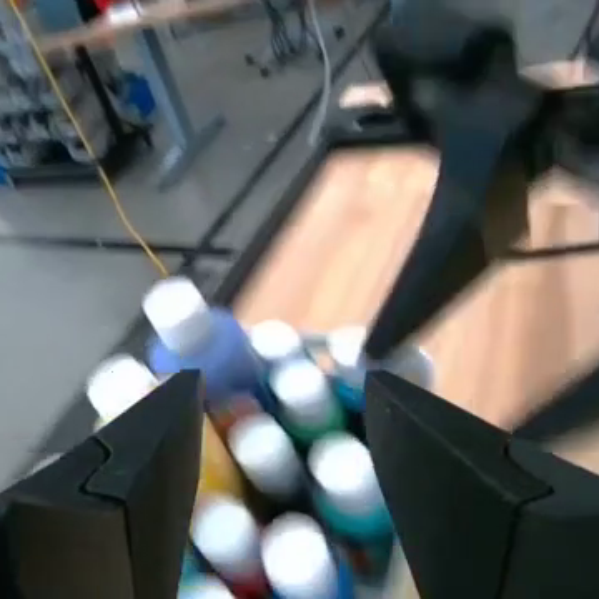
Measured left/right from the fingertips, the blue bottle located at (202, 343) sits 2.8 centimetres to the left.
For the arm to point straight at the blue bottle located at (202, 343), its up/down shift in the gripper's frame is 5.2 centimetres down.
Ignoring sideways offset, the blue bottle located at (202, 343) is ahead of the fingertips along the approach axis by 14.2 centimetres.
